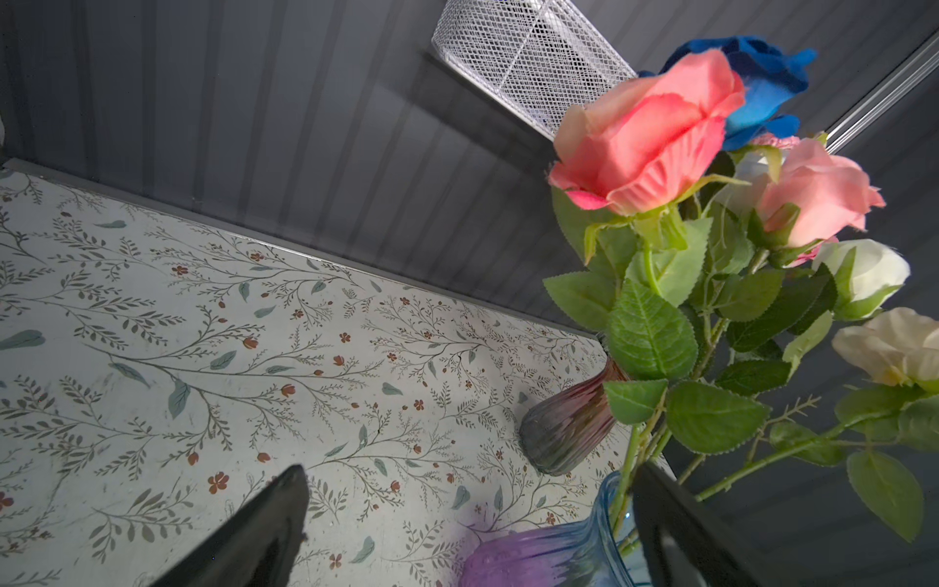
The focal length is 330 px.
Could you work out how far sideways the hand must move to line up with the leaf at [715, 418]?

Right: 12.1 centimetres

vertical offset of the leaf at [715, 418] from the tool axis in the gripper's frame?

Down: 3.5 centimetres

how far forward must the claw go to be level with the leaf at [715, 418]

~5.5 centimetres

